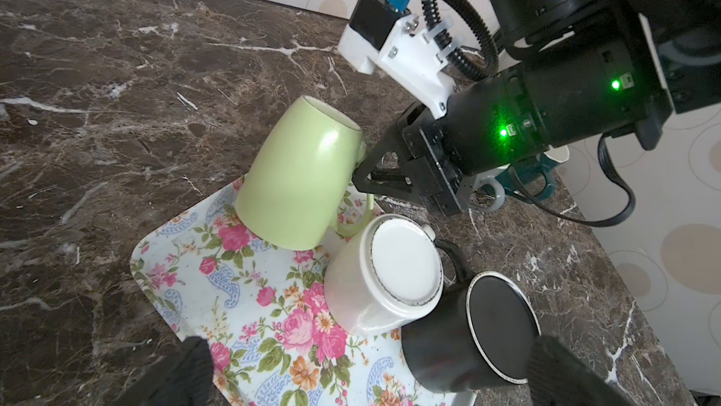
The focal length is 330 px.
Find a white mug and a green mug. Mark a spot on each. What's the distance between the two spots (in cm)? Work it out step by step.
White mug: at (383, 281), depth ≈ 24.7 cm
Green mug: at (296, 182), depth ≈ 25.1 cm
Gap in the image plane ≈ 9.7 cm
Depth gap = 25.1 − 24.7 = 0.4 cm
Distance = √(gap in the image plane² + depth gap²) = √(9.7² + 0.4²) = 9.7 cm
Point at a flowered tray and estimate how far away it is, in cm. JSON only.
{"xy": [321, 390], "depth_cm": 26.6}
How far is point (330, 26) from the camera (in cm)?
53.3
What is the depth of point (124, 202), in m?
0.271
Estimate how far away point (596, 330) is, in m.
0.461
